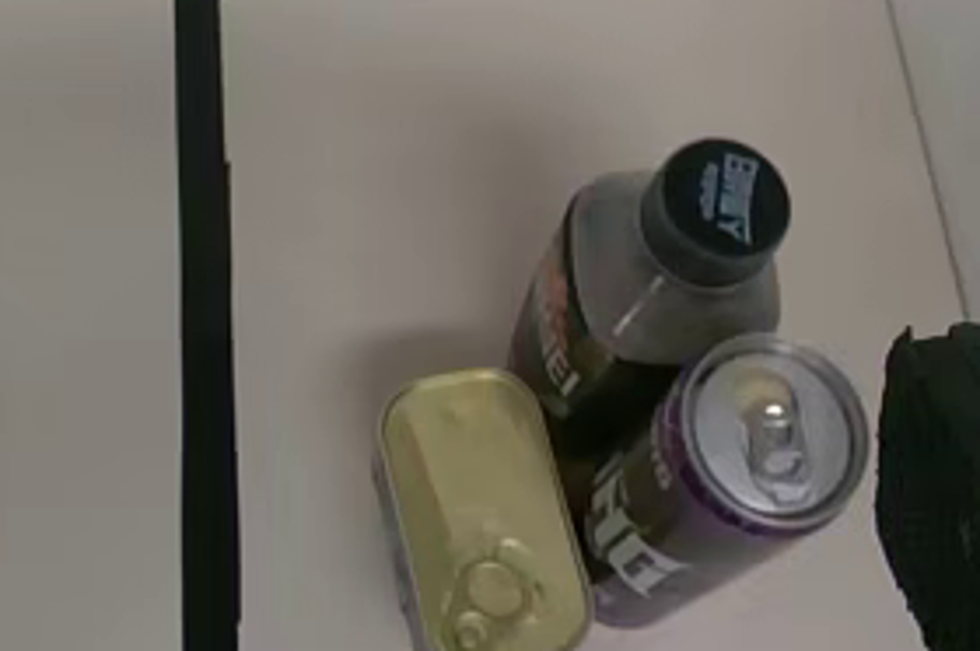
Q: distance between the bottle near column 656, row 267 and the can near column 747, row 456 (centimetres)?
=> The bottle near column 656, row 267 and the can near column 747, row 456 are 6.1cm apart.
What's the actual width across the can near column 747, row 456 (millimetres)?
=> The width across the can near column 747, row 456 works out to 52mm.
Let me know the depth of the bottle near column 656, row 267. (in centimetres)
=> The distance from the camera to the bottle near column 656, row 267 is 39.7cm.
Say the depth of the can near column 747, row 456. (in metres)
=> The camera sees the can near column 747, row 456 at a depth of 0.372m.
